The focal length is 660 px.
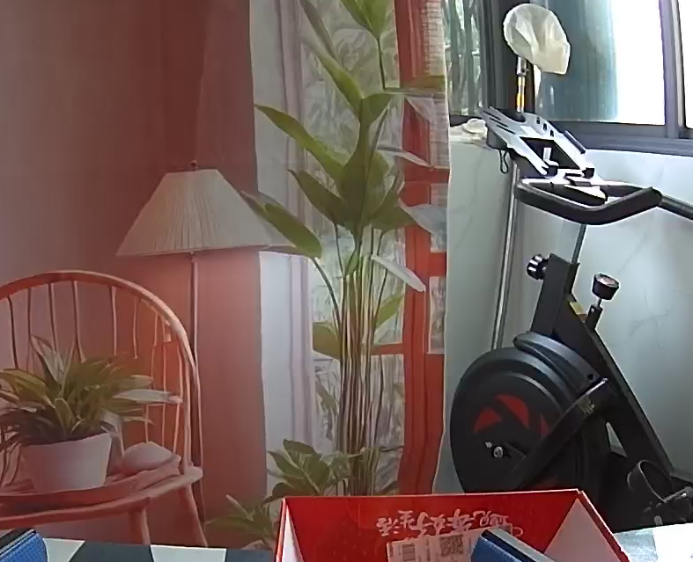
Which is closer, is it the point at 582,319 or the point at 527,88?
the point at 582,319

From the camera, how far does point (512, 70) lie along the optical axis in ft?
5.885

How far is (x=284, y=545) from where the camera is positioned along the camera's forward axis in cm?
55.4

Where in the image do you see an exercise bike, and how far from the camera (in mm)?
(524,409), 1415 mm

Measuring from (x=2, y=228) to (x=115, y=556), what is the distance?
46.4cm

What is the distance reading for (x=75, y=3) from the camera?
815mm

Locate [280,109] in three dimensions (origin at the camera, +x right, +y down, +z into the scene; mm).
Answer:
(-98, -272, 1013)

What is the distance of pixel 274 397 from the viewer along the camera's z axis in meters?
1.082

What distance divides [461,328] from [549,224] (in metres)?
0.363

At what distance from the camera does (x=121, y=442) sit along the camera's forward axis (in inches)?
37.29

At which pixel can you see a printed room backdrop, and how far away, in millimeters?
(5, 226), 808 millimeters

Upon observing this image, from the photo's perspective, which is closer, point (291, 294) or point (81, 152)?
point (81, 152)

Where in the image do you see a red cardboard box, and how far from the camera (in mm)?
(340,543), 620 mm

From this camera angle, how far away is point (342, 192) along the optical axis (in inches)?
43.16

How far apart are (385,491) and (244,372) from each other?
399 millimetres

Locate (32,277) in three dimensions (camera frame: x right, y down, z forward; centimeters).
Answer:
(-43.0, -1.4, 83.8)

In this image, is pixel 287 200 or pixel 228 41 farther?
pixel 287 200

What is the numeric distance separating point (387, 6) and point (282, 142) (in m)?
0.332

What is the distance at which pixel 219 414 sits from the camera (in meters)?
1.034

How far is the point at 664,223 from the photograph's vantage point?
1.400m
